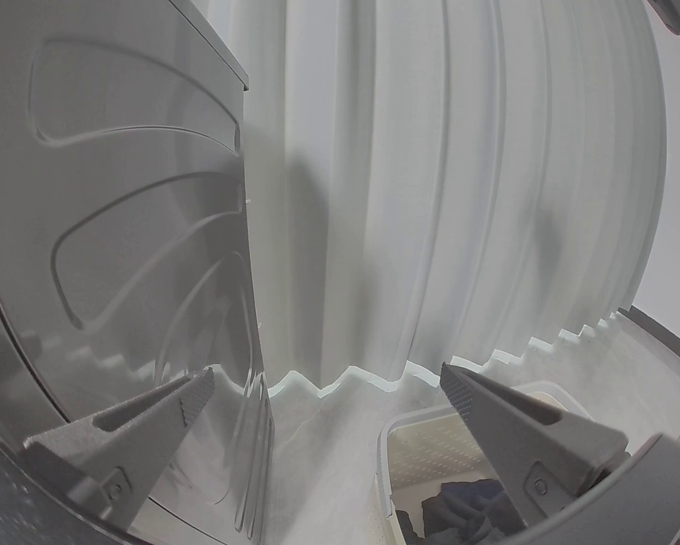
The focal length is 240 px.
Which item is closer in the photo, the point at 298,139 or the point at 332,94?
the point at 332,94

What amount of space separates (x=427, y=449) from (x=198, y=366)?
0.421 meters

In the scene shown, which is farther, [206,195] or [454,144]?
[454,144]

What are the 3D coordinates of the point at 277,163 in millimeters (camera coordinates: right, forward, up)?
(-142, 509, 250)

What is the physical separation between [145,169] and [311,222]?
440 millimetres

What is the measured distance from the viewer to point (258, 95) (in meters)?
0.407

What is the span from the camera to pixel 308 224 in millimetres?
552

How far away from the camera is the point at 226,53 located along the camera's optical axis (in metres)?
0.198

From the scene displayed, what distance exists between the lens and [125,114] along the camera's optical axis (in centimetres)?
8.3

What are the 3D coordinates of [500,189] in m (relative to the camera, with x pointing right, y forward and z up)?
(0.484, 0.626, 0.237)

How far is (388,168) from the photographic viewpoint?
0.555 metres

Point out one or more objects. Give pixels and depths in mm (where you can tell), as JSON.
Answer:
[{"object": "basket", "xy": [419, 450], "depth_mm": 380}, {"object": "washing machine", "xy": [108, 199], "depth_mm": 84}, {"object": "clothes", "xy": [456, 509]}]

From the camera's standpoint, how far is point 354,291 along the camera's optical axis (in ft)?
2.198

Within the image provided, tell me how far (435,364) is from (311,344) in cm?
43.9

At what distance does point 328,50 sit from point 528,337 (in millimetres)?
1135

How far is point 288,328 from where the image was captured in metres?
0.707

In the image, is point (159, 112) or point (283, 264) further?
point (283, 264)

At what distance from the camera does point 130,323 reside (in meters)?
0.106
